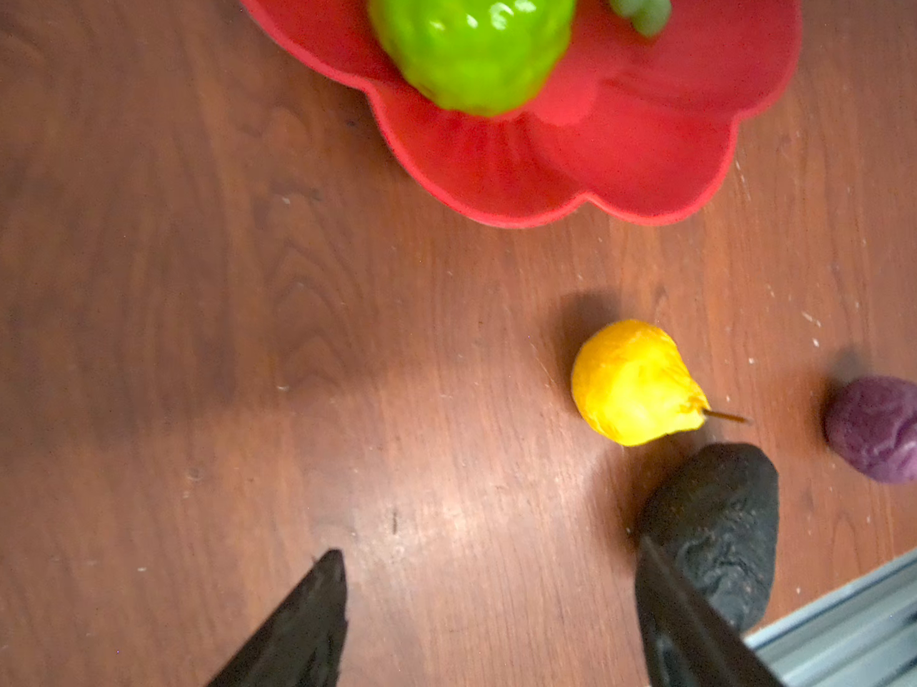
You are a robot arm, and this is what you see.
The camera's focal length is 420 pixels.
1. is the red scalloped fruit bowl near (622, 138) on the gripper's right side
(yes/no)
Yes.
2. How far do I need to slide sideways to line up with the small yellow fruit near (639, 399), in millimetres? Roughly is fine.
Right 63 millimetres.
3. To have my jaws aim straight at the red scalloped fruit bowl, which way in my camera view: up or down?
Up.
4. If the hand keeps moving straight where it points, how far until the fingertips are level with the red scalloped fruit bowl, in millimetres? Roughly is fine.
163 millimetres.
